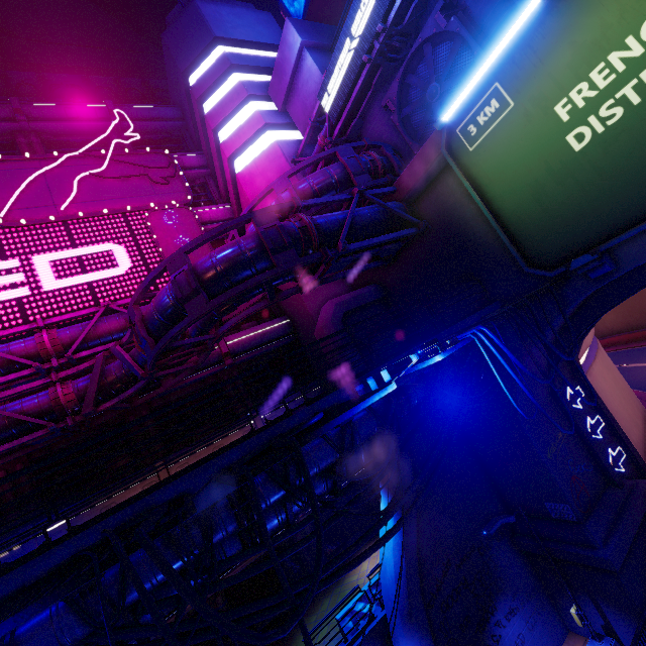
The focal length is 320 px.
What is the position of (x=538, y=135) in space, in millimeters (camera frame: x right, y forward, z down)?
(5562, 8336, -4832)

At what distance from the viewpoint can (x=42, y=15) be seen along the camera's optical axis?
128ft

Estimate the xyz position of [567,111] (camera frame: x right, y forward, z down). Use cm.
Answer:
(586, 773, -506)

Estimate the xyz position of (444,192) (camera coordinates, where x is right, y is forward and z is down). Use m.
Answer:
(4.36, 11.57, -4.68)

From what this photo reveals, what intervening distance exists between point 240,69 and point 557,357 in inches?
983

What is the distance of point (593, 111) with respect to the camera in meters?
7.39

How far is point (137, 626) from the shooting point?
19.4 feet

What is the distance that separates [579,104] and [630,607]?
15342mm

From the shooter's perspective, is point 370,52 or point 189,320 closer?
point 189,320

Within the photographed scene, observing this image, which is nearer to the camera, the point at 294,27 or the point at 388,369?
the point at 388,369

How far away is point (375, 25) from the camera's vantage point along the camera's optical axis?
1230 centimetres

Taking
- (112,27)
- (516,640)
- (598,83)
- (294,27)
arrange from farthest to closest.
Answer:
(112,27)
(294,27)
(516,640)
(598,83)

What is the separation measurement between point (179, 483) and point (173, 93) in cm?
2934

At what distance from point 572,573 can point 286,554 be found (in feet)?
38.2

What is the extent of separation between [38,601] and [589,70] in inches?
495

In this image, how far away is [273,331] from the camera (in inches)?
804

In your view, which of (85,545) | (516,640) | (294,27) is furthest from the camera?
(294,27)

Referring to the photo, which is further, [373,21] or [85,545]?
[373,21]

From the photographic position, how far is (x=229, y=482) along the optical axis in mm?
4355

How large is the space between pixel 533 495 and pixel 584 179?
37.8 ft

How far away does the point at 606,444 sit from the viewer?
13.5 m

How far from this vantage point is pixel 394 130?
1580 centimetres

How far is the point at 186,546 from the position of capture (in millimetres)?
3451
